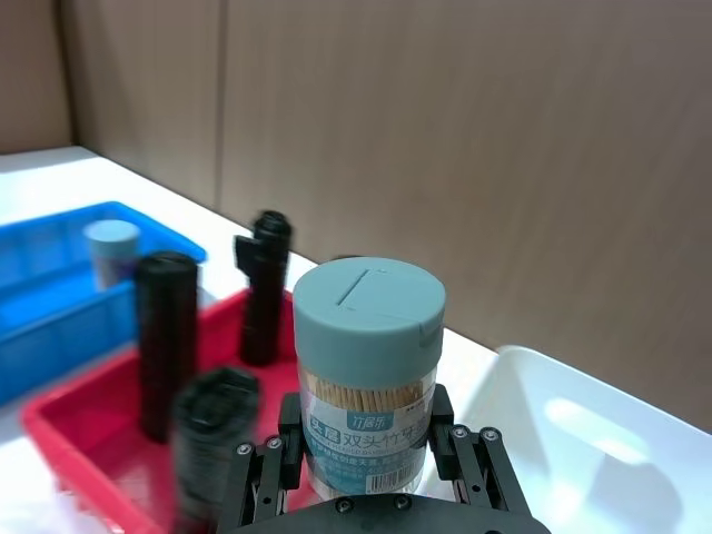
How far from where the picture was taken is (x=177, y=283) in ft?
0.947

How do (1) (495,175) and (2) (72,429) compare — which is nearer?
(2) (72,429)

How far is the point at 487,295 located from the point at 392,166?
197mm

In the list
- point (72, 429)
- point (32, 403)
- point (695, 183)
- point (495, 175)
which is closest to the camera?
point (32, 403)

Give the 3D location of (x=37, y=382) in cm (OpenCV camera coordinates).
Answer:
(-27.2, 9.9, 37.4)

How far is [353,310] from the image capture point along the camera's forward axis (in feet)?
0.383

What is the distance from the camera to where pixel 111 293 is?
40.1 centimetres

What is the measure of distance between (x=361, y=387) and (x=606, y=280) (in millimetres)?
433

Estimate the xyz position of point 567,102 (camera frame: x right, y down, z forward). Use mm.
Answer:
(207, -159, 420)

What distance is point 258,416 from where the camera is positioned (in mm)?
211

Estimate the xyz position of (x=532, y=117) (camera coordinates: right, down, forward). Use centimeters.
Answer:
(18.1, -15.2, 44.0)

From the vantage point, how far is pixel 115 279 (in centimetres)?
47.4

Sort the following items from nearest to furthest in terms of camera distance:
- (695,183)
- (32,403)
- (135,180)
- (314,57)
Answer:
(32,403) < (695,183) < (314,57) < (135,180)

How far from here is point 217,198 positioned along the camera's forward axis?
723 millimetres

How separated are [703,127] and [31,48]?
953mm

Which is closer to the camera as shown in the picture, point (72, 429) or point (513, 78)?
point (72, 429)

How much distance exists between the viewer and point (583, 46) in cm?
39.8

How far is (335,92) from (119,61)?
0.424 metres

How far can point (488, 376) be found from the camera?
1.167 ft

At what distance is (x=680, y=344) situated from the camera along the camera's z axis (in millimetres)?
444

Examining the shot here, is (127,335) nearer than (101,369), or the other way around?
(101,369)

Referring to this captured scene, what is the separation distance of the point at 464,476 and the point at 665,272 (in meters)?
0.414

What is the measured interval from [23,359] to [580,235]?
52.8 cm
